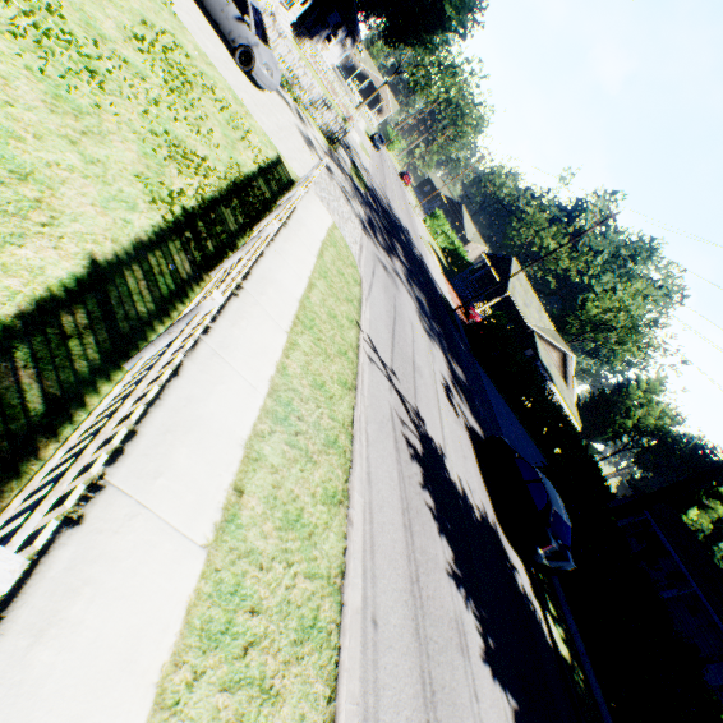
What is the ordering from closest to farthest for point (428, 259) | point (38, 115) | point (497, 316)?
point (38, 115) < point (497, 316) < point (428, 259)

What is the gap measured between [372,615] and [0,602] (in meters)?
4.21

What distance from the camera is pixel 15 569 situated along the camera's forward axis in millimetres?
1524

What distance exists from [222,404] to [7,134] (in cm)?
364

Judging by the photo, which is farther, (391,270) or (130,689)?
(391,270)

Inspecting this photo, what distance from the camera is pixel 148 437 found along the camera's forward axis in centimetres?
370

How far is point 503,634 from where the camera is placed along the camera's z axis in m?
8.65

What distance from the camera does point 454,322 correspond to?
93.0 ft

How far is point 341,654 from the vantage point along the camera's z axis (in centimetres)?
440

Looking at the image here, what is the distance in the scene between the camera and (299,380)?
21.5 feet

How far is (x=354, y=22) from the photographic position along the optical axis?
42.1m

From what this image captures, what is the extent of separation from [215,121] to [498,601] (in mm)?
12812

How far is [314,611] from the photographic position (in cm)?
438

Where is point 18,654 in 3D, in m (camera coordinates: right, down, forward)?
(-1.97, 1.68, 2.29)

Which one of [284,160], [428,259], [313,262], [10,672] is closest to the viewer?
[10,672]

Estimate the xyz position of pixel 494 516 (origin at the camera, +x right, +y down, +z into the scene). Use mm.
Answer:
(4025, 4694, 12634)

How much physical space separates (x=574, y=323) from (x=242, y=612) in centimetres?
8070

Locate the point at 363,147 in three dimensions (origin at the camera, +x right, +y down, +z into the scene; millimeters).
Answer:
(137, -20573, 39021)

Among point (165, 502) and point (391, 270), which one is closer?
point (165, 502)

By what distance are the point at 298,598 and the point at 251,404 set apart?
2.27 metres

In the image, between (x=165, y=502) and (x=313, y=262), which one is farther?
(x=313, y=262)

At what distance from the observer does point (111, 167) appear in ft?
17.5

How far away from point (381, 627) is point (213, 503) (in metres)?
3.03
